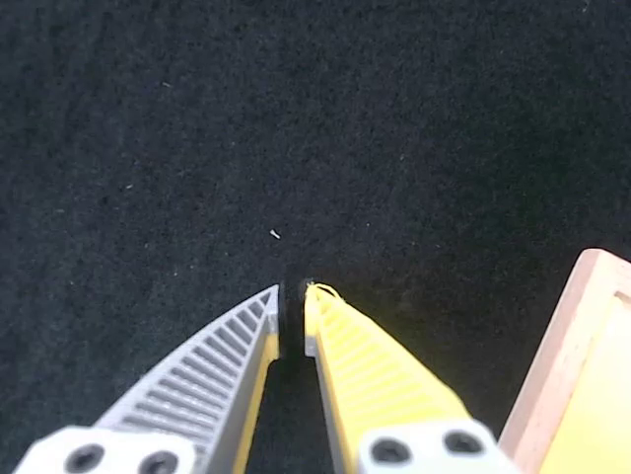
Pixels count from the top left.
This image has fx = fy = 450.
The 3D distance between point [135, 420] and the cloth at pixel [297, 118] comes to 9.4 centimeters.
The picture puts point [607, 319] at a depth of 13.5 centimeters.
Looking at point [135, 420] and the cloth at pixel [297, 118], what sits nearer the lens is point [135, 420].
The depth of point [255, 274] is 13.5 centimeters.
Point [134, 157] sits 13.4 centimeters from the camera.
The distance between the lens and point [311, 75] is 13.9 centimeters.
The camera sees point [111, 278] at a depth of 13.2 centimeters.
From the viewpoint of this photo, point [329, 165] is 13.8 centimeters away.
